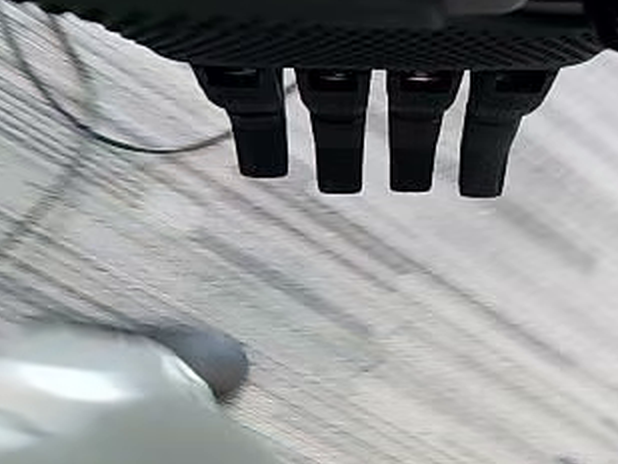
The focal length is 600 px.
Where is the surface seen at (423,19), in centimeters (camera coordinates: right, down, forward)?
(1.3, -2.5, 6.9)

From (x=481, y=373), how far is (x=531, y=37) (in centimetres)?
59.4

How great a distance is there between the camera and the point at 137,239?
565mm

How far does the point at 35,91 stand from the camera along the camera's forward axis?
54.3 centimetres

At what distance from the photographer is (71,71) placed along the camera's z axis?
543 millimetres

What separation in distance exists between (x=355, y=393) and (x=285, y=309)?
0.11 metres

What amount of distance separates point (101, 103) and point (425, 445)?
0.45 m

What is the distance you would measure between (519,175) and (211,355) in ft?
1.14

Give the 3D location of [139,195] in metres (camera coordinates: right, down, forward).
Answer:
(-0.146, -0.034, 0.561)

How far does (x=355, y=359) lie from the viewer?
1.986 ft

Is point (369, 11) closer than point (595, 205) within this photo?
Yes

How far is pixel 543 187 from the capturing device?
0.61 m

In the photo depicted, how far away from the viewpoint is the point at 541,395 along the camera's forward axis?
25.39 inches

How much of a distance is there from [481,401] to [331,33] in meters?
0.61

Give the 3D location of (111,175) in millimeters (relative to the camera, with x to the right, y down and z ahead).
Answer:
(-169, -51, 557)

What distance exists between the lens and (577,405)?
0.66m

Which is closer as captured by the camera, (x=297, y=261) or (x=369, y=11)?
(x=369, y=11)

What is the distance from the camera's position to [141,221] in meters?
0.56

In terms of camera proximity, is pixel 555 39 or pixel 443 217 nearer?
pixel 555 39

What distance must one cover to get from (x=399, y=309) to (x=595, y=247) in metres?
0.23

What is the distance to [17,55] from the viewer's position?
538 mm
